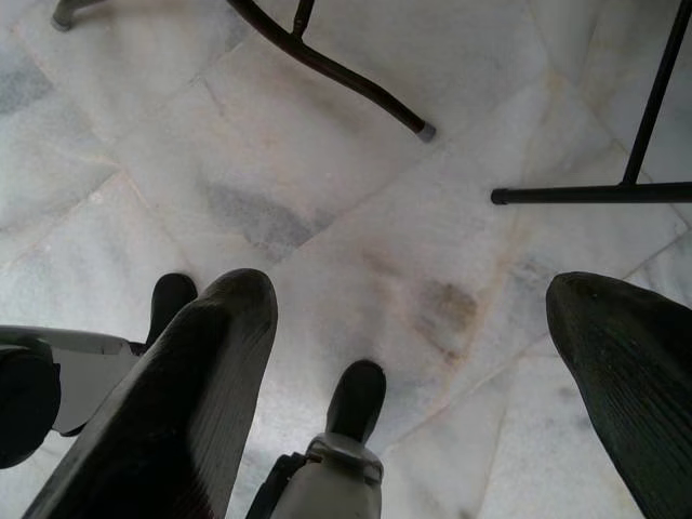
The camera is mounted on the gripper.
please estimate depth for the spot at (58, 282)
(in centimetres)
68.5cm

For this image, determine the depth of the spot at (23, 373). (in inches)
12.1in

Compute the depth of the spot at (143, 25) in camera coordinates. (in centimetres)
70.8cm

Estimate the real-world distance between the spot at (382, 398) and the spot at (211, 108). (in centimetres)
51.8cm

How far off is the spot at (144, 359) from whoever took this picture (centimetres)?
6.6cm

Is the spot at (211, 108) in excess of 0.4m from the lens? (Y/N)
Y

